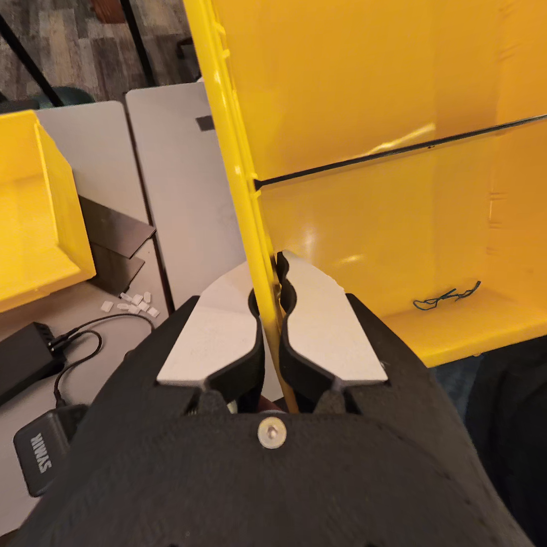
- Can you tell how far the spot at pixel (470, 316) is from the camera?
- Close to 18.8 cm.
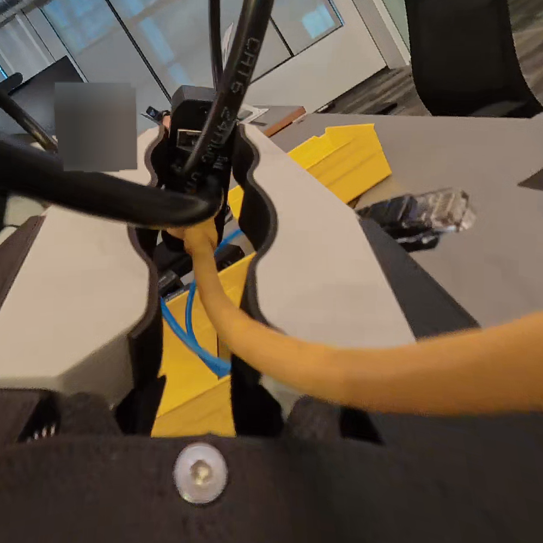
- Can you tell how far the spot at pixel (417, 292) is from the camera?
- Close to 8.5 cm.
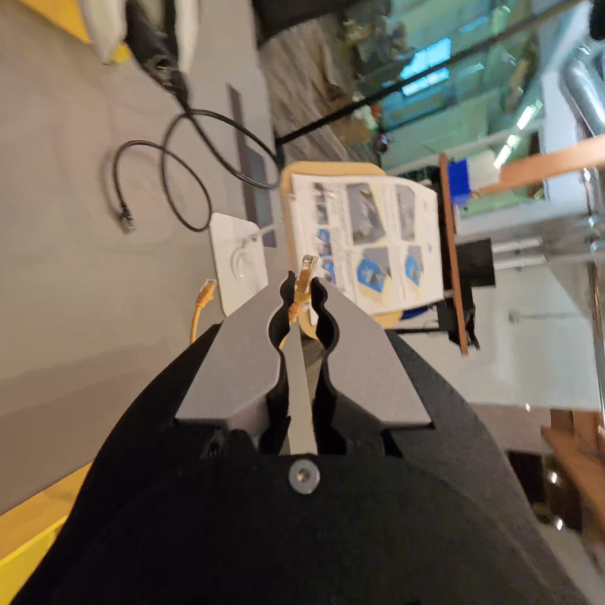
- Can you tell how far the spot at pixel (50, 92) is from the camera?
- Close to 30.8 cm.
